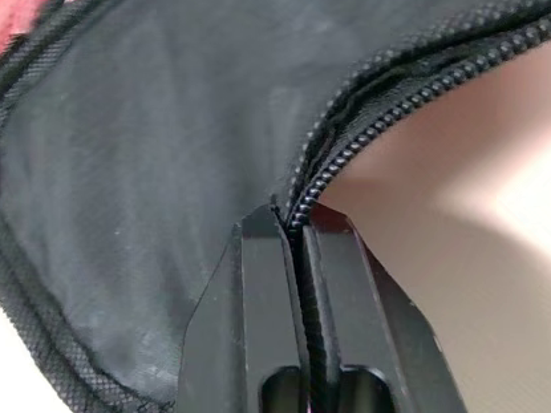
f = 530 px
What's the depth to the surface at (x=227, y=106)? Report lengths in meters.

0.122

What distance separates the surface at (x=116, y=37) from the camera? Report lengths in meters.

0.148

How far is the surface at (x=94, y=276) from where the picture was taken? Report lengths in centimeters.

12.2

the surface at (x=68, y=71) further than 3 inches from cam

Yes

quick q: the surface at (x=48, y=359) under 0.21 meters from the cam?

Yes

